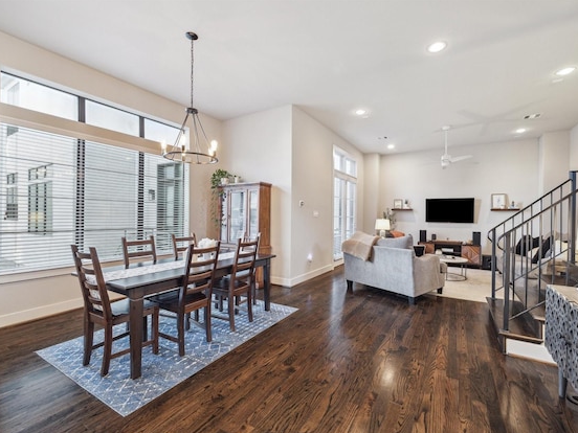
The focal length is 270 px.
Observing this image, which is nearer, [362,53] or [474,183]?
[362,53]

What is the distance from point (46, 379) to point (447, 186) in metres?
8.53

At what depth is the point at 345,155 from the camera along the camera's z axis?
280 inches

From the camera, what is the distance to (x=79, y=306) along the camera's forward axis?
384cm

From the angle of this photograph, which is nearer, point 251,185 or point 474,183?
point 251,185

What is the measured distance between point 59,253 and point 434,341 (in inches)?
185

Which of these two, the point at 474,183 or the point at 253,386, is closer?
the point at 253,386

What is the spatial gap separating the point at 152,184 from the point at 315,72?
126 inches

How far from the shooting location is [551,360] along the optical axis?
7.55 ft

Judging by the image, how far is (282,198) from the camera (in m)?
4.94

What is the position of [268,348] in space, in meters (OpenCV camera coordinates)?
(-0.19, 1.30, 2.65)

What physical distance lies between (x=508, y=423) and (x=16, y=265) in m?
4.98

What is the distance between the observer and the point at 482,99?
4.30m

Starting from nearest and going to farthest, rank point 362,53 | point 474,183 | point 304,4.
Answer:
point 304,4
point 362,53
point 474,183

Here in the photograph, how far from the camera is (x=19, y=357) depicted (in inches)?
102

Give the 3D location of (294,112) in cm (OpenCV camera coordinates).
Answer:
(13, -190, 490)

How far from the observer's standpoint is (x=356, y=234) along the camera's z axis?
4760 millimetres

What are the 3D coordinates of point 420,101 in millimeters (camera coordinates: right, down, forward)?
(2287, -1983, 4490)

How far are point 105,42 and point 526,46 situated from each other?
4.86m

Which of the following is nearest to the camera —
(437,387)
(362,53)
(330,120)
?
(437,387)

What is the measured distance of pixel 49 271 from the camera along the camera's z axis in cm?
359

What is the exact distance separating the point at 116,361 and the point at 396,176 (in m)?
7.92

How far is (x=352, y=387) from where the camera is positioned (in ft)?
6.68
